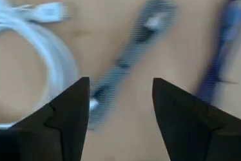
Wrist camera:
Would you need to slide right to line up with the white coil located at (8, 58)? Answer yes or no.

No.

From the tips of the fingers, how far forward along the approach axis is the white coil located at (8, 58)?

~4.7 inches.

